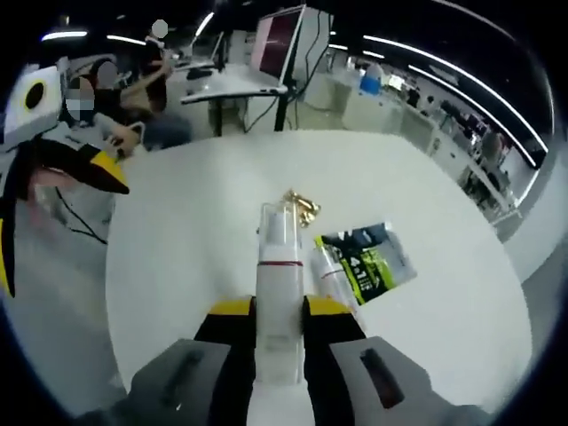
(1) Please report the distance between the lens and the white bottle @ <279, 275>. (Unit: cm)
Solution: I'd say 10.5 cm.
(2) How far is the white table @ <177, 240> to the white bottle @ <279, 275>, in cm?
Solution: About 19.7 cm, straight-line.
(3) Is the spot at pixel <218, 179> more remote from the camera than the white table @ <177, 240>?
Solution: Yes.
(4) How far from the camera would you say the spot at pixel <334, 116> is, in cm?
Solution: Close to 298.8 cm.
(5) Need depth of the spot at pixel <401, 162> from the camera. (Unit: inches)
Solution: Looks like 21.4 in.
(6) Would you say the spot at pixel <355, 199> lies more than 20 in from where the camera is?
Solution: No.
